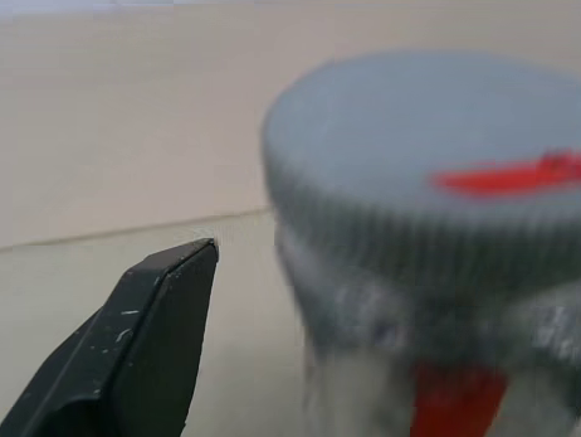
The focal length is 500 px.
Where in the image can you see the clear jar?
[460, 428]

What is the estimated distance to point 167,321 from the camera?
0.075 metres

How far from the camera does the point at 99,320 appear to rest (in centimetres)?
6.9

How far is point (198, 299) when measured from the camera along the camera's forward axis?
8.9 centimetres

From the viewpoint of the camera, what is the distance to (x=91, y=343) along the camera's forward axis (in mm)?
66

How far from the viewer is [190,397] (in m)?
0.083

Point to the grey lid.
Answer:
(460, 164)

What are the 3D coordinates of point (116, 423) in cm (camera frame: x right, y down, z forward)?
(-2.1, 2.5, 6.1)

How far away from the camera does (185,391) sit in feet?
0.267

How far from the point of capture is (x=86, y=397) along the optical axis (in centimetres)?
5.9

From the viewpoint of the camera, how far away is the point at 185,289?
8.2 cm
